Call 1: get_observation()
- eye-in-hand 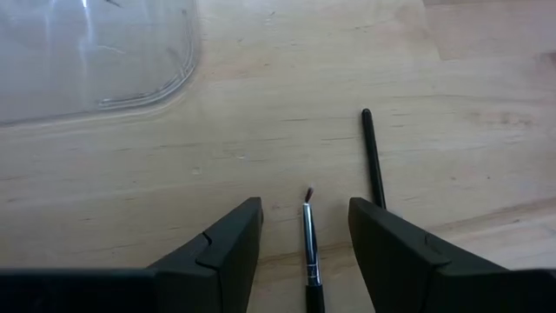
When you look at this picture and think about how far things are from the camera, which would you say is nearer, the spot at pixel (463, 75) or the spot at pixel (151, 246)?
the spot at pixel (151, 246)
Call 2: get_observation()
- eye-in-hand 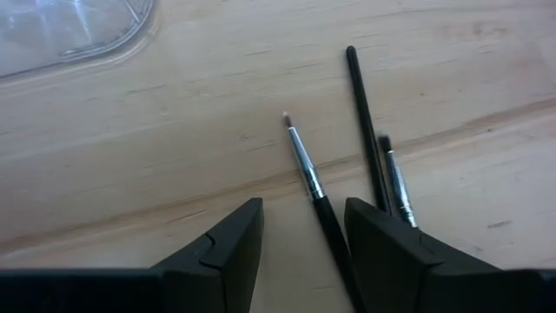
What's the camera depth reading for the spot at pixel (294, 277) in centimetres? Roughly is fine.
10 centimeters
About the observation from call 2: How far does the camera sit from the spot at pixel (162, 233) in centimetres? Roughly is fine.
10 centimeters
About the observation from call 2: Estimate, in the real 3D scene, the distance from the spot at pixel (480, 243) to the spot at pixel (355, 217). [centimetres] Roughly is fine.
5 centimeters
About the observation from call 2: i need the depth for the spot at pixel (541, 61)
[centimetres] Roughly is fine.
12 centimeters
